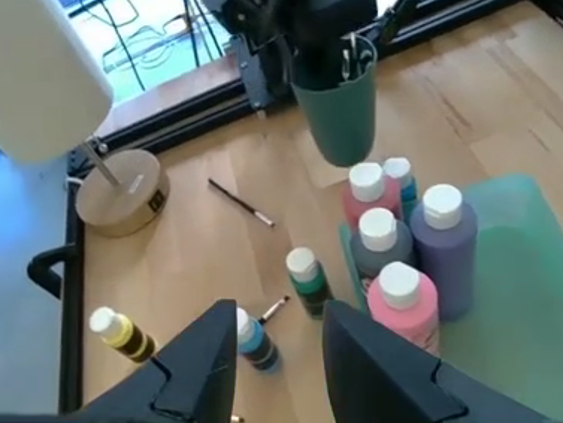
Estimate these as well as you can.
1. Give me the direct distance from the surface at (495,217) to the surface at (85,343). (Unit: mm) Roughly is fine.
approx. 489 millimetres
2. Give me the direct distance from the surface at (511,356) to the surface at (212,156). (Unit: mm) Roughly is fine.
approx. 462 millimetres
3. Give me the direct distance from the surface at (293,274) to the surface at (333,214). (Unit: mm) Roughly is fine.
approx. 164 millimetres
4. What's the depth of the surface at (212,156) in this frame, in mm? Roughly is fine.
approx. 719 millimetres
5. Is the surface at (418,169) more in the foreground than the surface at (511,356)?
nope
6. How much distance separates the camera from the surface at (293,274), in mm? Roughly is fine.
approx. 450 millimetres
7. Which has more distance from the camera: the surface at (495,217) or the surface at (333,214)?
the surface at (333,214)
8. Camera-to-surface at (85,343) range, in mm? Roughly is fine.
approx. 577 millimetres
